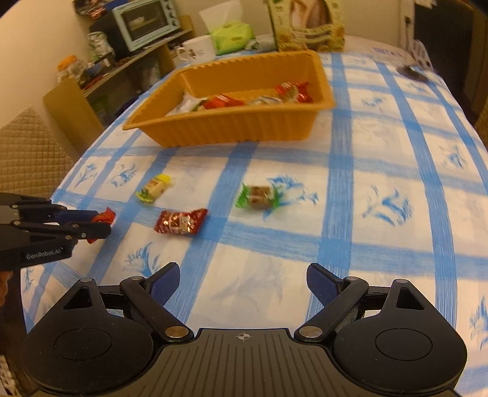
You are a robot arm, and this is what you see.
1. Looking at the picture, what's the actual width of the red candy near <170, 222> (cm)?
2.2 cm
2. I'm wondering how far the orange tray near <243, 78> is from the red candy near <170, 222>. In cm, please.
30.6 cm
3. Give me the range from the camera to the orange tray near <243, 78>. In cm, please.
37.0 cm
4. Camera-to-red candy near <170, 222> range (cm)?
21.9 cm
